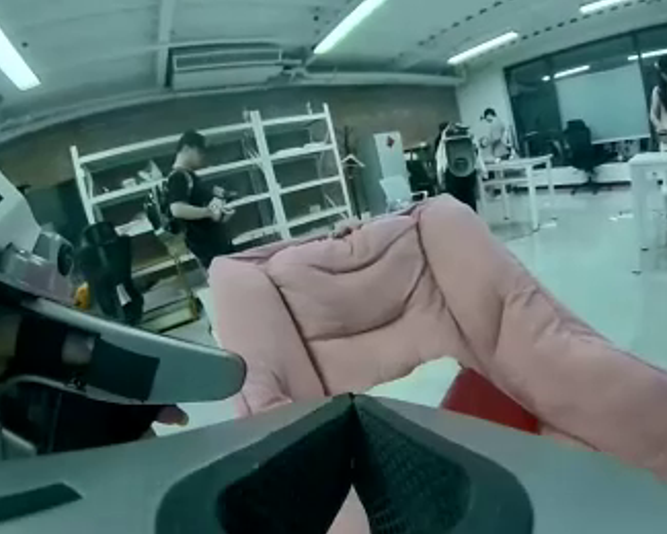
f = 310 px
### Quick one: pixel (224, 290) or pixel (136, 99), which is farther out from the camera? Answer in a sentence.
I'd go with pixel (136, 99).

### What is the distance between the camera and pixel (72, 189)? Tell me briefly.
Approximately 2.58 m.

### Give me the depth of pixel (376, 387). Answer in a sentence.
It's roughly 0.57 m from the lens.

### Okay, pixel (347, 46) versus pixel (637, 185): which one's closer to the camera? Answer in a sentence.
Pixel (637, 185) sits closer.

